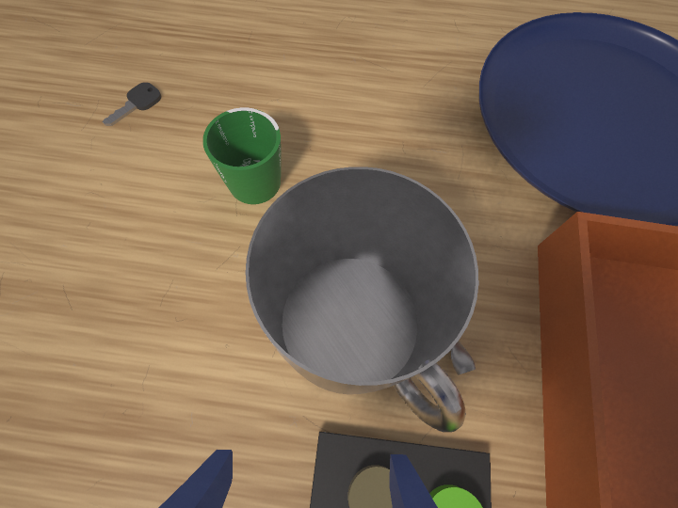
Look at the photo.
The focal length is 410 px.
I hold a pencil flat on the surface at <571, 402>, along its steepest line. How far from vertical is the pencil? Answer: 0°
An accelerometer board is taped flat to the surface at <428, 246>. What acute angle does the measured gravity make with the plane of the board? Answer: 1°
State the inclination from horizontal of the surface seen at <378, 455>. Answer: 0°
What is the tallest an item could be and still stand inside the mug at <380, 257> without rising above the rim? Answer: 4 inches
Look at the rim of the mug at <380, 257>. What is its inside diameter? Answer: 3 inches
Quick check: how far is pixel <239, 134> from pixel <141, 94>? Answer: 4 inches
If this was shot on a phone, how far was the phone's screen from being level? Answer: 23°
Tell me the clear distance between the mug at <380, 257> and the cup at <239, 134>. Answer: 2 inches
